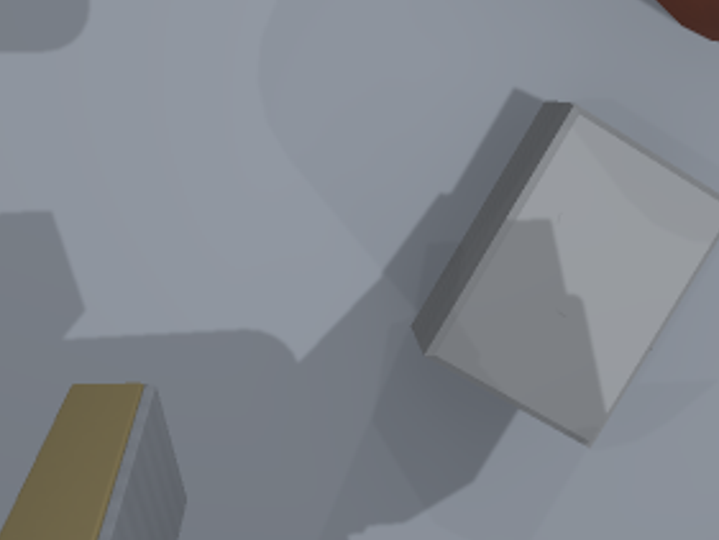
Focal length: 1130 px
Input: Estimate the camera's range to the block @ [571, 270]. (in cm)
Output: approx. 19.2 centimetres
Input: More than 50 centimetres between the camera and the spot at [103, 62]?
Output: no
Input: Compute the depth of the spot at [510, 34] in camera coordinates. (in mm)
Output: approx. 211 millimetres
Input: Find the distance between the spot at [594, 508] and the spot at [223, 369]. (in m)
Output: approx. 0.080 metres
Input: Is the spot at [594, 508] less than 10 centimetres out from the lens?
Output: no
